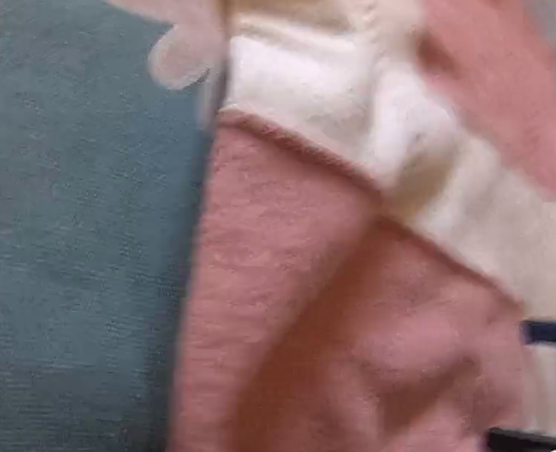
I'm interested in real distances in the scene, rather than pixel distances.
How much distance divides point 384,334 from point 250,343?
0.086 m

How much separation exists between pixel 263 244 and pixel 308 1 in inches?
4.93

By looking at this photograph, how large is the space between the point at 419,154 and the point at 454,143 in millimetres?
51

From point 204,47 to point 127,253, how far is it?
0.079 metres

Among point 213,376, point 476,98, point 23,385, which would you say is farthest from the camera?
point 476,98

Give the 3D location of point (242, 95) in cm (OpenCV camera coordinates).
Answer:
(-1.1, -4.2, 17.3)

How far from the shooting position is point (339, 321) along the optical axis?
0.199 m

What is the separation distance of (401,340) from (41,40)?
0.177 metres

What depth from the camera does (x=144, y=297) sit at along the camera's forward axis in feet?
0.478

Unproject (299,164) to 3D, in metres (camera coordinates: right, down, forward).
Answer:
(0.007, -0.019, 0.170)

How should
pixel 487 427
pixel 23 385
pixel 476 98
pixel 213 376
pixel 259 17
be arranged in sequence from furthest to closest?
pixel 476 98, pixel 487 427, pixel 259 17, pixel 213 376, pixel 23 385

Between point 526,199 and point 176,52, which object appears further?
point 526,199

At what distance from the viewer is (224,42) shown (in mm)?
187

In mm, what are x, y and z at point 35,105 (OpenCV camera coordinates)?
(-63, -34, 134)

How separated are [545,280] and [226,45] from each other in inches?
12.34

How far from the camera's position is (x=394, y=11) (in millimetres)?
287

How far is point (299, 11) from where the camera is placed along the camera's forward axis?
8.64 inches

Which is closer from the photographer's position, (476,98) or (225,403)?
(225,403)

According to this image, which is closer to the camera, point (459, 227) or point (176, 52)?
point (176, 52)

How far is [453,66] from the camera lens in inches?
13.00

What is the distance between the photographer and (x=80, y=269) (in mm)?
134

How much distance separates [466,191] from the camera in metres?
0.302

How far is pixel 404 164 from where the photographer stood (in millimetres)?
245
